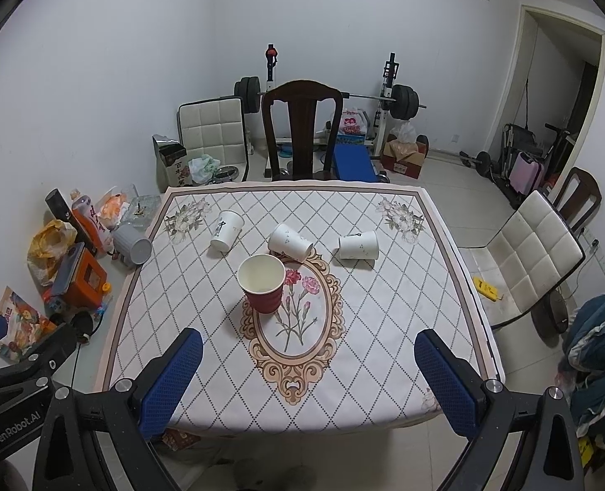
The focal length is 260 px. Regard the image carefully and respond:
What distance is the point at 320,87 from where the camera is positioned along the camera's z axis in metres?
1.159

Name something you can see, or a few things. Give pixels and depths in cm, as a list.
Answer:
- table (393, 328): 50.2 cm

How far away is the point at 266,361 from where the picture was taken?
17.92 inches

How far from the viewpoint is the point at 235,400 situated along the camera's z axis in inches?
15.73

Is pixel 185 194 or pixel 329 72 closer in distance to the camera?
pixel 185 194

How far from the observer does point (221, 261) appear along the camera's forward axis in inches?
24.28

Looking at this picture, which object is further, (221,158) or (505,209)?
(505,209)

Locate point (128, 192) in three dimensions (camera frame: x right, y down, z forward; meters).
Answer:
(-0.628, -0.200, 0.751)

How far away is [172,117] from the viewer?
1236 mm

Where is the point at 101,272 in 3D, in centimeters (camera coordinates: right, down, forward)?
(-56.8, 6.7, 55.2)

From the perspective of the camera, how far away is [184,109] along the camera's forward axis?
1263 mm

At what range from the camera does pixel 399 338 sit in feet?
1.594

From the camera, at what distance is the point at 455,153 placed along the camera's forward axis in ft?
8.391

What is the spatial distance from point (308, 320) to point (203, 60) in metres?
2.022

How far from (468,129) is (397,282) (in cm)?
283.3

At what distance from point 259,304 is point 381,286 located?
0.937ft

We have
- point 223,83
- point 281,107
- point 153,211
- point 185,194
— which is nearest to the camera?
point 153,211

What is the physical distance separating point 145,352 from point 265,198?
553 millimetres
